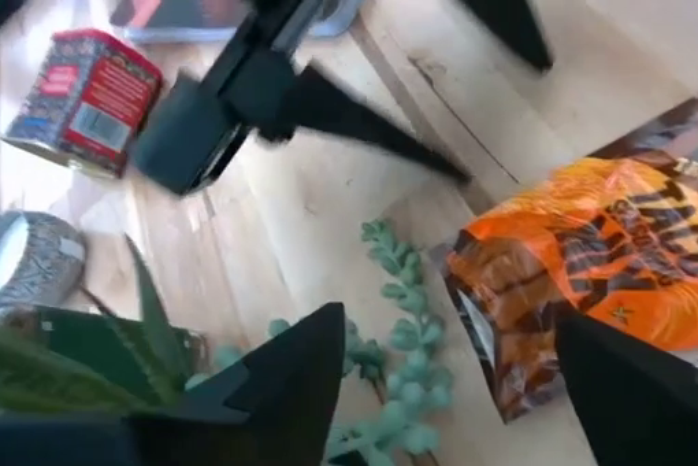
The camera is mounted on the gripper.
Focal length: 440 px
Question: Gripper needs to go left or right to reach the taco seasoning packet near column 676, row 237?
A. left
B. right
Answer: B

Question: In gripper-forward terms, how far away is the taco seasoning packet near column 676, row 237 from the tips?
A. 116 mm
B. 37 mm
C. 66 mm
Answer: B

